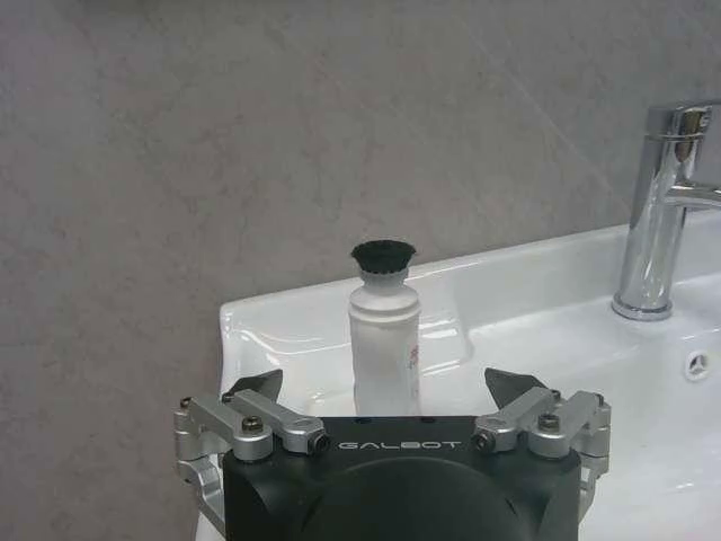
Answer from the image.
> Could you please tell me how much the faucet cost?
I can't tell from the photo.
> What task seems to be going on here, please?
The gripper seems to be reaching for the white bottle on the sink, perhaps to pick it up.
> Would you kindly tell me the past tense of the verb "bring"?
It is "brought".
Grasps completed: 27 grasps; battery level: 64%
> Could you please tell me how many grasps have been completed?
27 grasps have been completed.
> I need the actual distance from the small white bottle at [383, 337] to the spot at pixel [175, 186], not the on-screen one. [m] A rough figure will do.
~0.24 metres
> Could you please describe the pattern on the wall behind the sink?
The wall is greyish with a faint, mottled, stone-like pattern.
> what is distance of the spot at pixel [327, 355] to the camera
[m] A rough figure will do.
~0.39 metres
> What depth does the camera see the small white bottle at [383, 337] at? [m] A rough figure will do.
~0.23 metres
